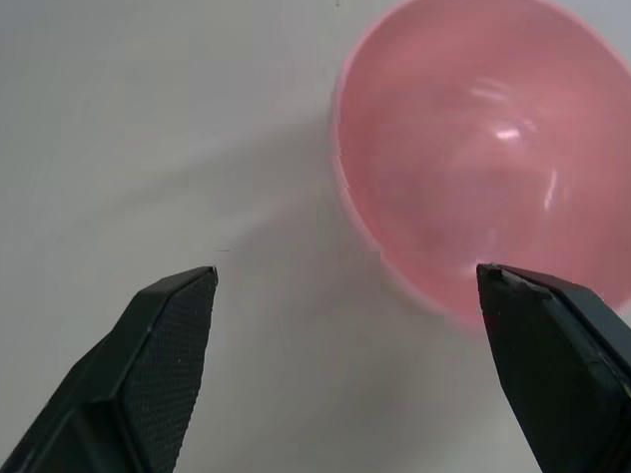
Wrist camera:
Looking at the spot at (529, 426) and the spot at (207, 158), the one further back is the spot at (207, 158).
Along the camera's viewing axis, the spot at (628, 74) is 16.2 centimeters out.
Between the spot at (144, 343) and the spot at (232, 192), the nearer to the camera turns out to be the spot at (144, 343).
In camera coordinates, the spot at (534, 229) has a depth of 18.9 centimeters.
